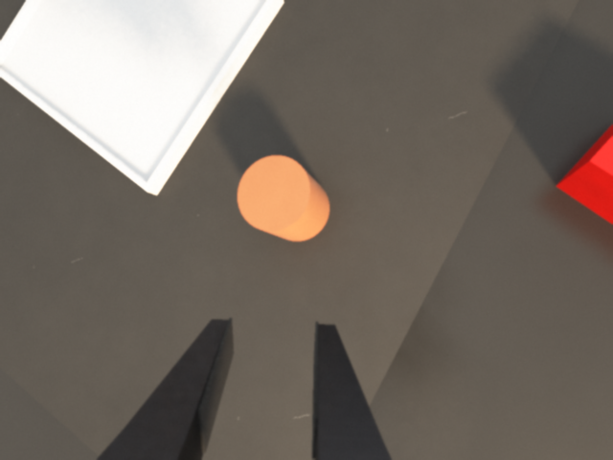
The tray near [132, 71] lies at roughly 29 cm from the camera.
From where the picture was taken, the cylinder near [283, 198] is about 20 cm away.
distance from the cylinder near [283, 198] to the tray near [132, 71] is roughly 18 cm
Measured from the camera, pixel [101, 95] is 30 cm away.
Straight-line distance, pixel [379, 52] to pixel [252, 128]: 9 cm.
Between pixel [137, 156] and pixel [528, 168], the one lying at greater depth is pixel [137, 156].
The straight-line distance between pixel [101, 95] and pixel [528, 168] is 30 cm.
The estimated distance from pixel [137, 156] to pixel [606, 321] is 30 cm.
